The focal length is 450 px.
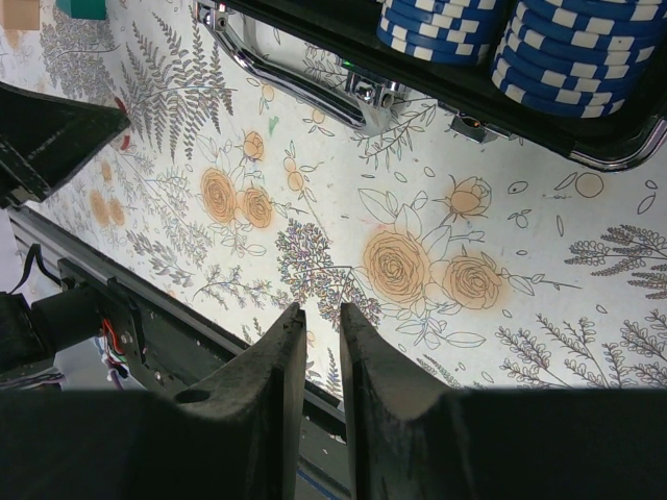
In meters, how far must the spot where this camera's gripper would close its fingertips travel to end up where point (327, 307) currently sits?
0.129

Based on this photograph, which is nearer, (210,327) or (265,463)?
(265,463)

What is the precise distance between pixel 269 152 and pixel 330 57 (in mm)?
71

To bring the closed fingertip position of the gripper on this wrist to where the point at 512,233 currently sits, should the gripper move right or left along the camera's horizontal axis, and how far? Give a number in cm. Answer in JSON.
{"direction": "right", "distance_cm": 7.8}

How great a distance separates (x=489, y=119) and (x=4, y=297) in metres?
0.502

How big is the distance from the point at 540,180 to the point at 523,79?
60 millimetres

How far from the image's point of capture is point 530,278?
0.189m

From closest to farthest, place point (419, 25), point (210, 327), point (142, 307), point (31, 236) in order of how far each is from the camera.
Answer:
point (419, 25)
point (210, 327)
point (142, 307)
point (31, 236)

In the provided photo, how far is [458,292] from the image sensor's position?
0.703 ft

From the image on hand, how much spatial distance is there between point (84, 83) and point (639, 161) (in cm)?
42.9

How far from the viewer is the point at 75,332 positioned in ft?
1.635

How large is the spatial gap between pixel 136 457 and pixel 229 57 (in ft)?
0.900

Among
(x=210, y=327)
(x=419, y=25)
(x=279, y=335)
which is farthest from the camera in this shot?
(x=210, y=327)

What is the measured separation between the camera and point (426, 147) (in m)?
0.202

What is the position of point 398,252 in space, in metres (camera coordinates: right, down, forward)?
(0.033, 0.001, 0.230)

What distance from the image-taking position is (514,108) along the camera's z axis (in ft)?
0.462

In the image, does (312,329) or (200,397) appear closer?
(200,397)

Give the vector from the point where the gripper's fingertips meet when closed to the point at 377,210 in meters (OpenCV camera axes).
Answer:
(0.026, -0.040, 0.081)

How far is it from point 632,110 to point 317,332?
0.211 m

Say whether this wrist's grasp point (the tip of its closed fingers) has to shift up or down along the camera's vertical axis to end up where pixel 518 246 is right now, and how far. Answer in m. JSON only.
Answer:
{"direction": "up", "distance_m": 0.022}

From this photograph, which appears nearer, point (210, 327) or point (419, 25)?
point (419, 25)

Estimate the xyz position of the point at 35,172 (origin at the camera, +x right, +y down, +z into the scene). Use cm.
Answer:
(-17.3, -4.5, 25.7)

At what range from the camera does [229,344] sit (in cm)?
36.9

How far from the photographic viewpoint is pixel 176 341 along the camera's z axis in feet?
1.404

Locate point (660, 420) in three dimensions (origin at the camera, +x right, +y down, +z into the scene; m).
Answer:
(0.023, 0.012, 0.032)

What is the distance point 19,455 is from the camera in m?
0.030

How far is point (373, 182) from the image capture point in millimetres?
227
